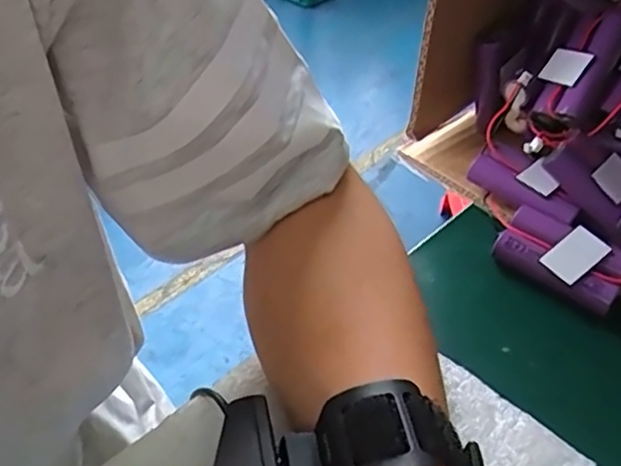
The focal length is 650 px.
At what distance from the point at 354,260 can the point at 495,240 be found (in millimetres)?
124

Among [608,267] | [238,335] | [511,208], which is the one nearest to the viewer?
[608,267]

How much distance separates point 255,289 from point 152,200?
63 millimetres

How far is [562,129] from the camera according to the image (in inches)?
14.79

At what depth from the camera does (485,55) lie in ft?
1.351

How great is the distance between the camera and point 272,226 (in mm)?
289

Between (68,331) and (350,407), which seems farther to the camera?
(68,331)

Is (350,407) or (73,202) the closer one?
(350,407)

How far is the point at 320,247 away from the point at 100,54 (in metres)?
0.116

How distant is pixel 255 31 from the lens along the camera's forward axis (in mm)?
271

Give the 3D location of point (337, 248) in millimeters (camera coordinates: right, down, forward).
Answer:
(11, 7, 276)

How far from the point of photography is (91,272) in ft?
0.912

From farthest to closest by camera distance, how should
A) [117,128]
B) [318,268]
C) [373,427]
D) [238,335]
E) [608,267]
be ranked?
[238,335] > [608,267] > [318,268] > [117,128] > [373,427]

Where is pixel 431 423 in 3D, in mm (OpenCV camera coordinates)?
(39, 61, 207)

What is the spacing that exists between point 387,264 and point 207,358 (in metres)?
0.989

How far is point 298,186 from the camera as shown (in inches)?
11.20

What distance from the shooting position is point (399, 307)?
261 millimetres

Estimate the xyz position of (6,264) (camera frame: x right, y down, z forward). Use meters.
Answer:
(-0.113, 0.012, 0.239)

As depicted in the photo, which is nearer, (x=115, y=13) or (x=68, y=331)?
(x=115, y=13)

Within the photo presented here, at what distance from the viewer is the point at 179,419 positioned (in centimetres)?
28.4

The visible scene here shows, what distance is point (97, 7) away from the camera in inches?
8.65

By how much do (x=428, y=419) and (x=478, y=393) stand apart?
3.51 inches

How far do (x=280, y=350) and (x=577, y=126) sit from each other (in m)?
0.225
